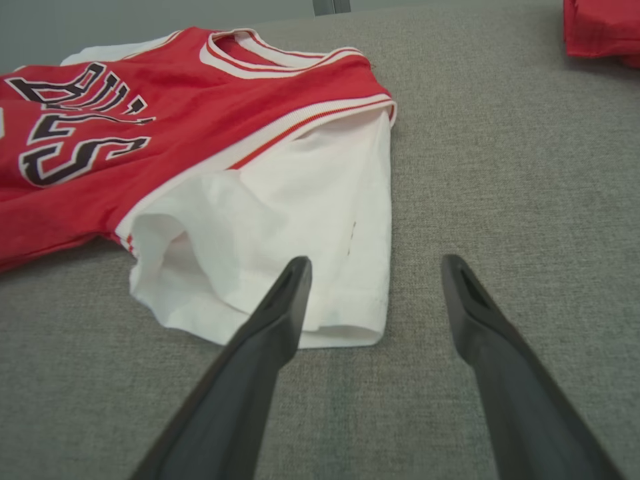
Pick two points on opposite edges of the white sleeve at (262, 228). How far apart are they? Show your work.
Actual span: about 9.5 cm
Endpoints: (129, 230), (390, 227)
Span in pixels = sqrt((390 - 129)^2 + (230 - 227)^2) = 261 px
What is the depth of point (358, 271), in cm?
13.1
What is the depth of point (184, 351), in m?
0.14
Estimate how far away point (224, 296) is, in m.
0.13
